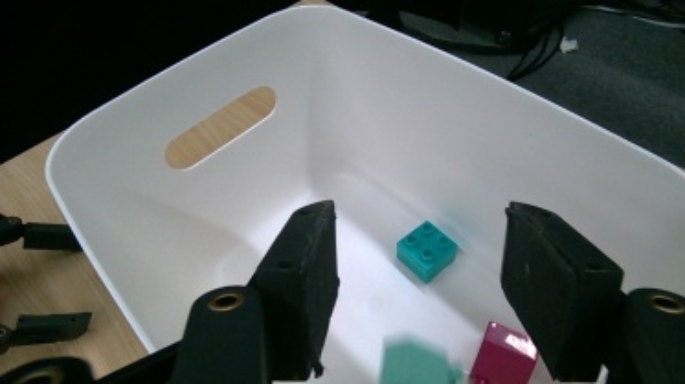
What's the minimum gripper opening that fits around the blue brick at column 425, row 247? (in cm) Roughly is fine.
3

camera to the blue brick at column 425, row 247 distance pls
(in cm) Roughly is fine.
28

